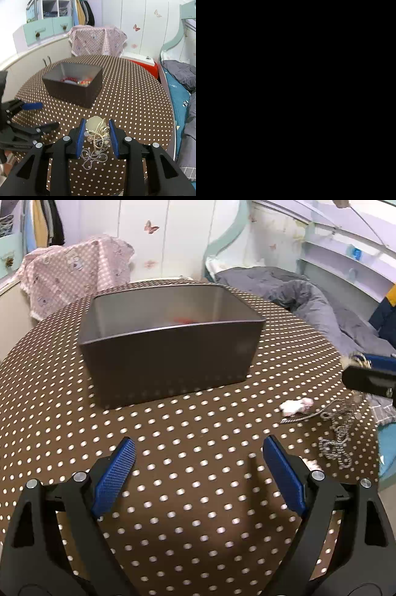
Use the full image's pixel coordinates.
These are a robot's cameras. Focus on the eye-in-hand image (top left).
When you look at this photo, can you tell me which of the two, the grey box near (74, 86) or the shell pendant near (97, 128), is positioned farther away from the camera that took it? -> The grey box
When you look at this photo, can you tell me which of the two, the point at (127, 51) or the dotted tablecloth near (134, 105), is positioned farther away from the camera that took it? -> The point at (127, 51)
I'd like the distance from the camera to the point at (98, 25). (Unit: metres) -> ~1.242 m
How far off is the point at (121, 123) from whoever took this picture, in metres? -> ~0.190 m
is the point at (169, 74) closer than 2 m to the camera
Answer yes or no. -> Yes
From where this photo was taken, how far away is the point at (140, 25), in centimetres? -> ~105.2 cm
